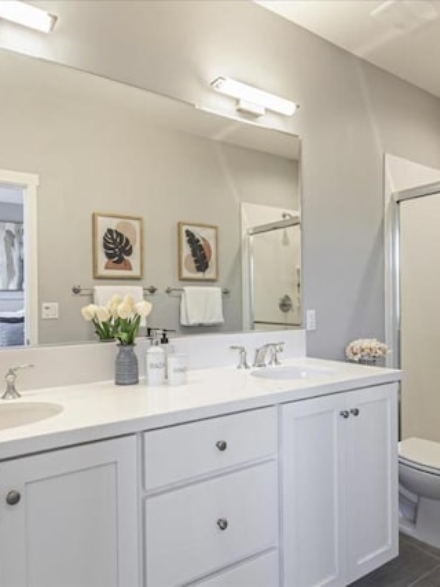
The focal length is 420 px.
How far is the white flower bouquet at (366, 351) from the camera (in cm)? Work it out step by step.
Endpoints: (344, 351), (388, 351)
True size ~ 23.6 cm
Size in the image = 388 - 344 = 44 px
Depth = focal length * true size / size in the image = 420 * 23.6 / 44 = 225.3 cm
